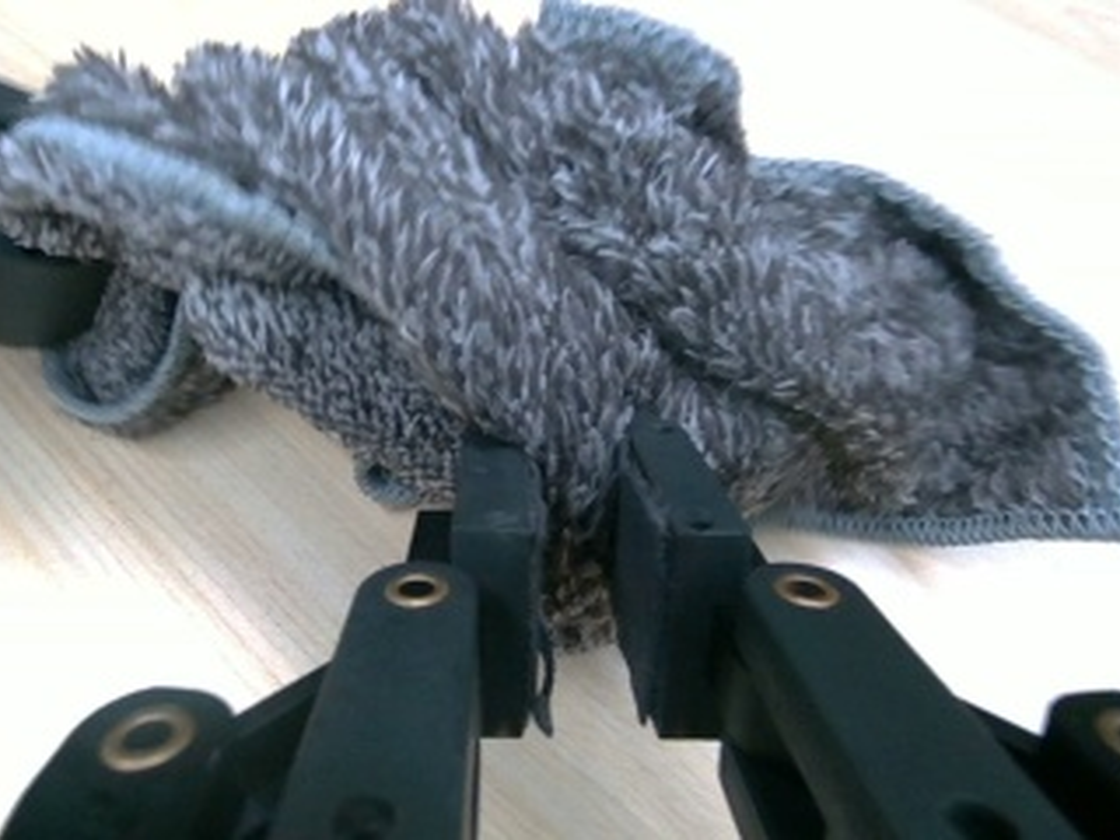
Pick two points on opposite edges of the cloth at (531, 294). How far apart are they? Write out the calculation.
Actual size ≈ 18.1 cm
Edge pixels: (56, 73), (1052, 537)
Apparent size = √((1052 - 56)² + (537 - 73)²) = 1099 px
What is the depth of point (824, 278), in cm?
10.8
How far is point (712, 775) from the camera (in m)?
0.123
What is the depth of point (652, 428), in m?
0.094
